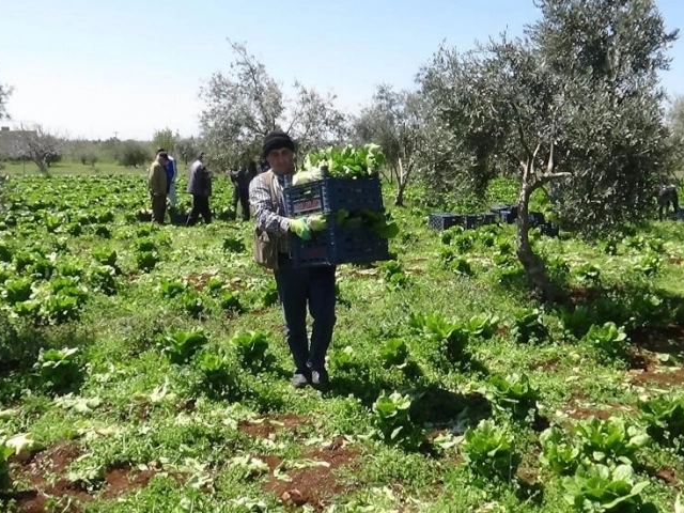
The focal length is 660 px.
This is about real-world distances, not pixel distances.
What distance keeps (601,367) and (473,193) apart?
13.6 feet

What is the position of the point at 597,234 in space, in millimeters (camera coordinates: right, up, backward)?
(3348, 287, -8562)

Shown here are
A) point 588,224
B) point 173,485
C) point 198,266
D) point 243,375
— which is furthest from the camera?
point 198,266

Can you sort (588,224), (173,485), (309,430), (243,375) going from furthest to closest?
(588,224)
(243,375)
(309,430)
(173,485)

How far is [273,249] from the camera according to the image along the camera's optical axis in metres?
5.70

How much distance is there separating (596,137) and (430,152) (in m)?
2.92

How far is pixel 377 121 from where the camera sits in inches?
1124

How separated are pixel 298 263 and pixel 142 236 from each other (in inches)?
431

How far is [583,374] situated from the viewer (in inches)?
261

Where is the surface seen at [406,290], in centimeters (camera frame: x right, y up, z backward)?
(97, -51, -992)

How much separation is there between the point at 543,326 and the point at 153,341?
451 cm

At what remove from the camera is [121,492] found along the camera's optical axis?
4506mm

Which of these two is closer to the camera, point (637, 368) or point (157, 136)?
point (637, 368)

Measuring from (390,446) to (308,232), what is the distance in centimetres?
177

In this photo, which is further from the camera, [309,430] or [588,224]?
[588,224]

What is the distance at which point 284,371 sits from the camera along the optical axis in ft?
21.8

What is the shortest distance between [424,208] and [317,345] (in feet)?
55.6

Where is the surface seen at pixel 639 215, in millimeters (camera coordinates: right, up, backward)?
(3833, 530, -8417)

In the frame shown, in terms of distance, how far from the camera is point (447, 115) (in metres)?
9.29

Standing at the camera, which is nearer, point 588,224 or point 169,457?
point 169,457

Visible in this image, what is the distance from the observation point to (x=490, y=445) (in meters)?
4.39

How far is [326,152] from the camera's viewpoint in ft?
19.3

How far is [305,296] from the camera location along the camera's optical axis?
237 inches
